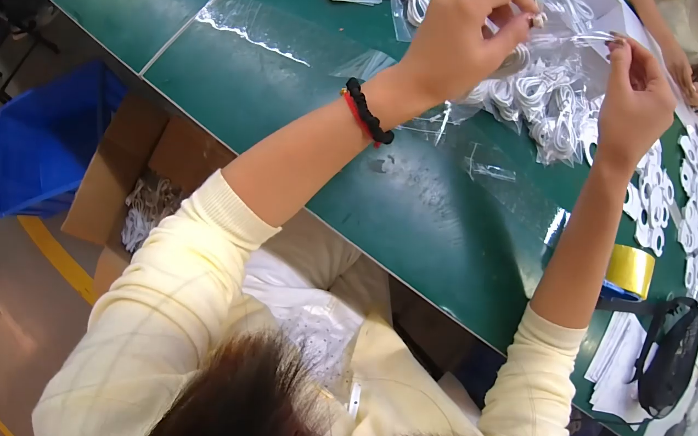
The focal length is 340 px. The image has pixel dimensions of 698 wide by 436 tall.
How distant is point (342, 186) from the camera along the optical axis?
334 mm

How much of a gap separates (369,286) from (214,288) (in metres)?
0.363

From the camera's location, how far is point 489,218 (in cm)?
36.8

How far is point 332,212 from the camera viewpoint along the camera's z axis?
13.07 inches

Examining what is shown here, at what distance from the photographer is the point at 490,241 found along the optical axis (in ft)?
1.209

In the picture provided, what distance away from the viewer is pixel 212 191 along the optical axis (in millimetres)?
271

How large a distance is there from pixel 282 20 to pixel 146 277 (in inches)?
11.63

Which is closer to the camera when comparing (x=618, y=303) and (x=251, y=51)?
(x=251, y=51)

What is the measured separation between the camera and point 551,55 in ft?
1.137

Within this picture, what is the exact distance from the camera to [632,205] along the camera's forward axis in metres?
0.424

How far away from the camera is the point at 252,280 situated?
0.471 meters

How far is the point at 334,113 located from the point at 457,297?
0.242 m

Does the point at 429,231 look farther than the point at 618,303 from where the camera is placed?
No

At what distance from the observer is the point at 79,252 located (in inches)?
35.94

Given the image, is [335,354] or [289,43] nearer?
[289,43]

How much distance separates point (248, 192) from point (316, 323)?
0.852 ft

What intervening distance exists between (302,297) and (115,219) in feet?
2.307

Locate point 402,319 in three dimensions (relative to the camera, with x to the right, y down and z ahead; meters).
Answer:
(0.208, 0.396, 1.269)

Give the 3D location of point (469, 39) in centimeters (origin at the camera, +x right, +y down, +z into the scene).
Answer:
(8.2, -12.3, 19.7)

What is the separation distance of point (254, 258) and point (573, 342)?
0.430 meters

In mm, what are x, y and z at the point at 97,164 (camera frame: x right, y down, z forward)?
(-627, -133, 659)
